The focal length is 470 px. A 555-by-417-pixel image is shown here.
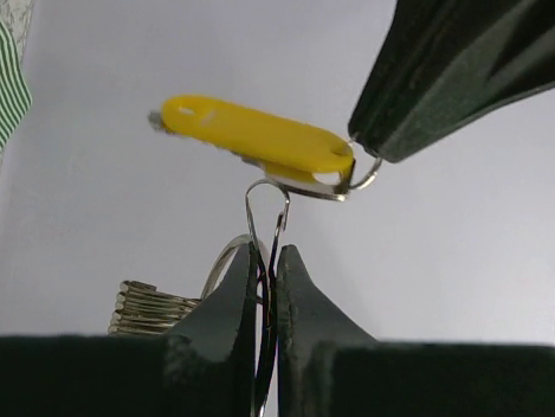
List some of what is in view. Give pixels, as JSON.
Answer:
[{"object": "keyring", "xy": [155, 309]}]

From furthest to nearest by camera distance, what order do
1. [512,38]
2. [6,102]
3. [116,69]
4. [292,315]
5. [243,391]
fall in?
[116,69]
[6,102]
[512,38]
[292,315]
[243,391]

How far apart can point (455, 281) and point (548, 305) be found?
17.1cm

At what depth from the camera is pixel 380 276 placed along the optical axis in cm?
75.1

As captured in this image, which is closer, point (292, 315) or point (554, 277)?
point (292, 315)

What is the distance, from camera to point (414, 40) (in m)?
0.110

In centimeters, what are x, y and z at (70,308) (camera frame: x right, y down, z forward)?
(-31.2, 15.0, 69.5)

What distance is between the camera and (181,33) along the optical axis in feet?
2.356

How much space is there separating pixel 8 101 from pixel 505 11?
663 mm

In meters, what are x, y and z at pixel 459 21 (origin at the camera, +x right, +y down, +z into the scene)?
(0.041, -0.042, 0.104)

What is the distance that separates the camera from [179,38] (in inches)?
28.25

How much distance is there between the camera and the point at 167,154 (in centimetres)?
71.3

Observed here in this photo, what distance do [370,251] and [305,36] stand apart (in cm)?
36.3

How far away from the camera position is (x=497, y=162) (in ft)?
2.547

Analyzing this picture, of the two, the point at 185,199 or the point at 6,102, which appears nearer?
the point at 6,102

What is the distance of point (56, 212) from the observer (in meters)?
0.694

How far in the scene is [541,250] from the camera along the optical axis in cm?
78.4

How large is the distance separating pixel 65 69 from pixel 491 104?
71.4 cm
